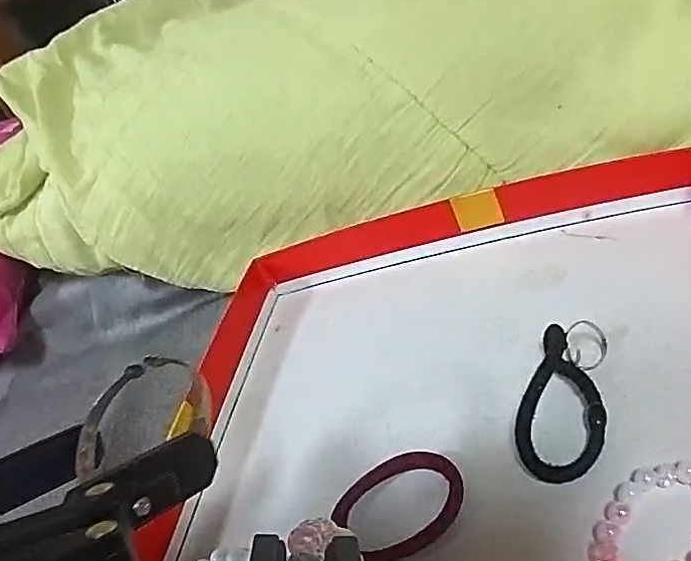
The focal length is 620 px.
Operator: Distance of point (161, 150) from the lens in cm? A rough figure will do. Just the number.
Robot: 37
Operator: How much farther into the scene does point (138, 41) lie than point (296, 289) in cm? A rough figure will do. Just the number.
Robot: 10
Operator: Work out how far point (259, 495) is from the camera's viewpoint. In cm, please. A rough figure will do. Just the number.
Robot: 26
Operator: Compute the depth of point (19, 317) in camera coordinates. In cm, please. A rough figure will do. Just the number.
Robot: 53
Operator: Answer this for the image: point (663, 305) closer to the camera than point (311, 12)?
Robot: Yes
